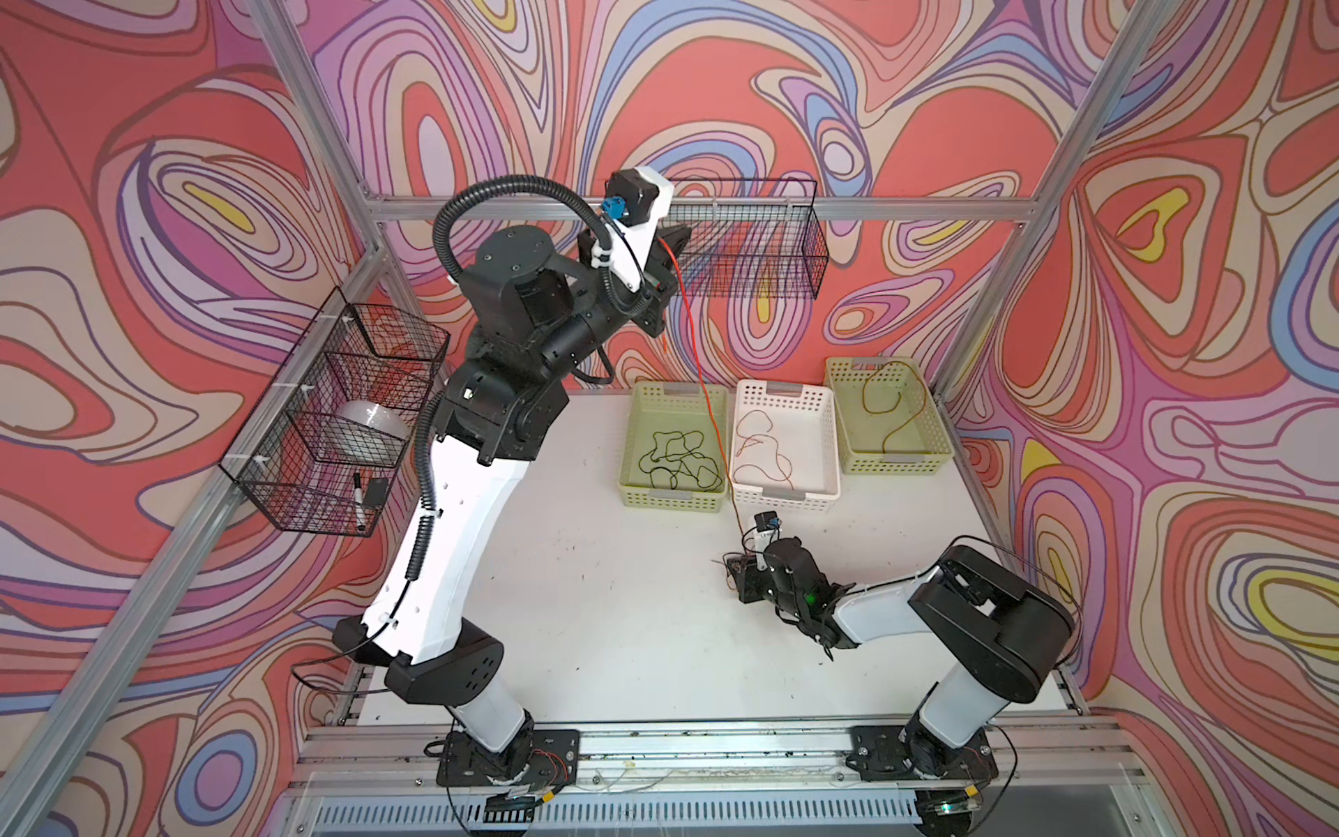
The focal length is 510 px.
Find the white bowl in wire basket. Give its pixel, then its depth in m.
(381, 422), 0.745 m
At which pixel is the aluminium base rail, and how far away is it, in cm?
(791, 758), 75.8 cm
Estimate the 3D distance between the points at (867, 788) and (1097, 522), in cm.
54.5
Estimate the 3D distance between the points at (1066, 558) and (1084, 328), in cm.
38.7
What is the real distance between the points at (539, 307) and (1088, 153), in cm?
98.9
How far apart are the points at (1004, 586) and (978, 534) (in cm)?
57.1
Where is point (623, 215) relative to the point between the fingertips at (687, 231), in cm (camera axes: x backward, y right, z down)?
12.0, -5.2, 3.8
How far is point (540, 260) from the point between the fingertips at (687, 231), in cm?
20.2
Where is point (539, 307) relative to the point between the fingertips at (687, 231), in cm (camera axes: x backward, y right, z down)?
12.8, -11.4, 10.9
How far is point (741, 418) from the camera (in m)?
1.186
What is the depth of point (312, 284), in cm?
79.6
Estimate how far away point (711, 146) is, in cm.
88.4
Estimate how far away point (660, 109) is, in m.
0.836
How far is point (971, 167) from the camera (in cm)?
91.1
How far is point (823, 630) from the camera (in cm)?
69.0
